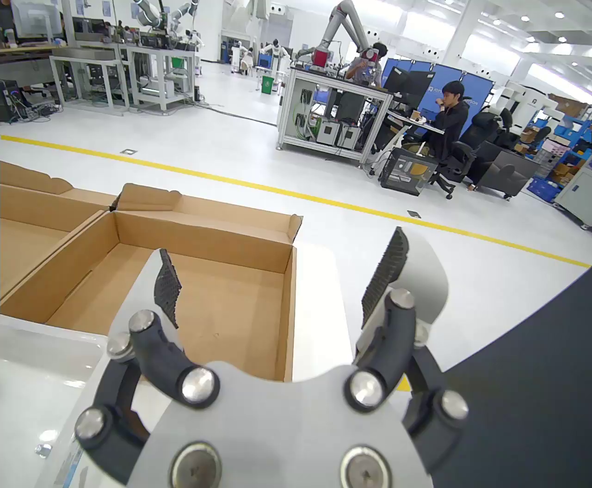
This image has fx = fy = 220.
> What's the length of the vector from the point at (422, 28) to the point at (430, 125) (meters)? Round it. Number only.
4.9
> Measure the point at (472, 285) to the point at (352, 309), straight line. Answer in meters. Round it. Number only.
1.1
> I'd like the distance from the camera to the point at (422, 28). Answer in meters. Round it. Number only.
5.2
> Looking at this photo, what's the depth of the point at (472, 285) (meters)? Round it. Number only.
1.6
